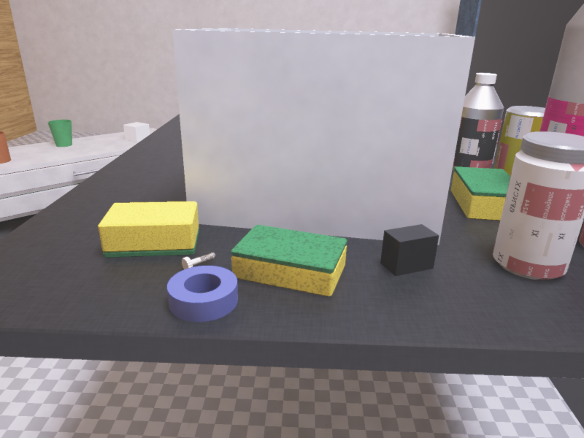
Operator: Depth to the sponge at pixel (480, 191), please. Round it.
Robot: Close to 56 centimeters.
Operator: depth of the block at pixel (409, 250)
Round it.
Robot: That's 43 centimeters.
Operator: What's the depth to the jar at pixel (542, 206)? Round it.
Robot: 41 centimeters from the camera.
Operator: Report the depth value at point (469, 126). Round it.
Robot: Roughly 70 centimeters.
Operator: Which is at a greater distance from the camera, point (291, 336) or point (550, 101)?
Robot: That's point (550, 101).
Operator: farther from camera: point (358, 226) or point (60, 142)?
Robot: That's point (60, 142).
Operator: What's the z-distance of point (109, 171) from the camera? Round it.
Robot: 72 centimeters from the camera.
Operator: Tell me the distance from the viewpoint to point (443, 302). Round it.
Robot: It's about 40 centimeters away.
